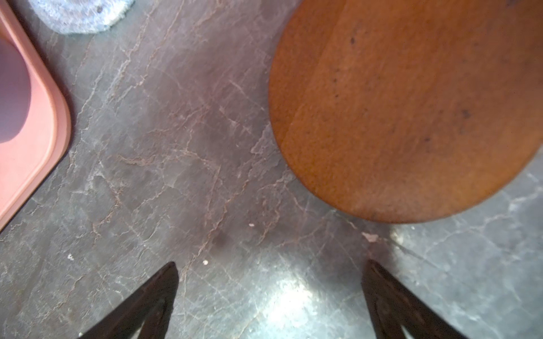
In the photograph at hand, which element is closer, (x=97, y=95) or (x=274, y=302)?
(x=274, y=302)

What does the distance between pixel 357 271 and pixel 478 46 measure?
10.4 cm

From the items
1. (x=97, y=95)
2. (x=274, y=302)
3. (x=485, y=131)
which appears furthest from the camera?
(x=97, y=95)

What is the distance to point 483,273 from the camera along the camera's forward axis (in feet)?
0.28

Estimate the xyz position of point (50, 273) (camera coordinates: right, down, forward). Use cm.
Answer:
(-17.0, 8.0, 14.9)

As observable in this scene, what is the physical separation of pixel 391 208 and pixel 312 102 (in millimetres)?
57

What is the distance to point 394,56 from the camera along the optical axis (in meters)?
0.08

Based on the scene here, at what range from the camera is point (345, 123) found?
8.7cm

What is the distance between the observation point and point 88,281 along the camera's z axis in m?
0.14

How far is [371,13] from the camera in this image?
8.3 centimetres

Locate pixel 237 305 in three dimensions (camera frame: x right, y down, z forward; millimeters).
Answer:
(-18, 79, 114)

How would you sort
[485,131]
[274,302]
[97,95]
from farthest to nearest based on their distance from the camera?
1. [97,95]
2. [274,302]
3. [485,131]

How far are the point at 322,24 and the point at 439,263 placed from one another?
0.387ft

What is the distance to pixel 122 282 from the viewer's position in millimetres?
133

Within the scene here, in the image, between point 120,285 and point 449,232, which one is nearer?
point 449,232

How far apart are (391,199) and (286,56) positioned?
77 mm

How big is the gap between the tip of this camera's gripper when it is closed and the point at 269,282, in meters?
0.02

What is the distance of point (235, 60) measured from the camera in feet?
0.35

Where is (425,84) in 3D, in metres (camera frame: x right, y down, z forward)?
(0.066, -0.031, 0.080)

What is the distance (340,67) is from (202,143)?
8.2cm

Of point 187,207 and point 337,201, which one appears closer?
point 337,201

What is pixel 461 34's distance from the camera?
76 millimetres

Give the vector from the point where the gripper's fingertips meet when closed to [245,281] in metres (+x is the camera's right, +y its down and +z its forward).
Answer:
(-0.012, 0.014, 0.018)

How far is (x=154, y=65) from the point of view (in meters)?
0.12

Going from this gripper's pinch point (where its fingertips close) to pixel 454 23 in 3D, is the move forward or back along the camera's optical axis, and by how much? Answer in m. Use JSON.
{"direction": "back", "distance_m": 0.018}

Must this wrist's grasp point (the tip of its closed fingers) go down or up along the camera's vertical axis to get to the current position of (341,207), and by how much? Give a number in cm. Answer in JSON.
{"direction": "up", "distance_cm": 3.2}

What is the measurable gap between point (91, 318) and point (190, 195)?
0.12m
